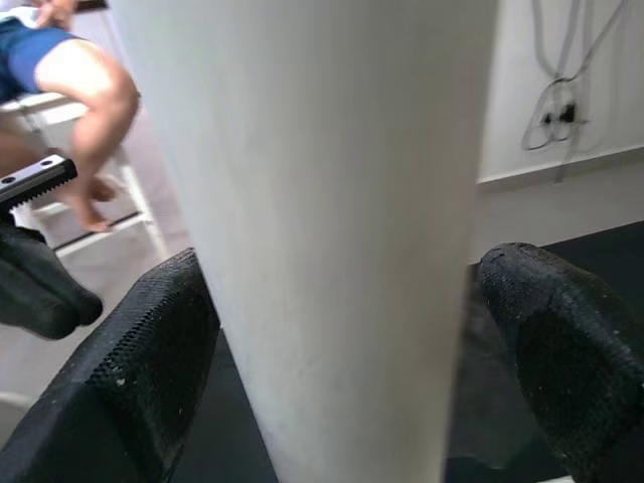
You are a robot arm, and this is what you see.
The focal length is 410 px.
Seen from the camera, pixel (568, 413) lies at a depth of 7 cm.
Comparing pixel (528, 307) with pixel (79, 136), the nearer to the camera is pixel (528, 307).
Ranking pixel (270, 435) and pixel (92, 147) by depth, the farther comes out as pixel (92, 147).
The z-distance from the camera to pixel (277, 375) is 7 cm.
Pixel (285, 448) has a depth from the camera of 8 cm.
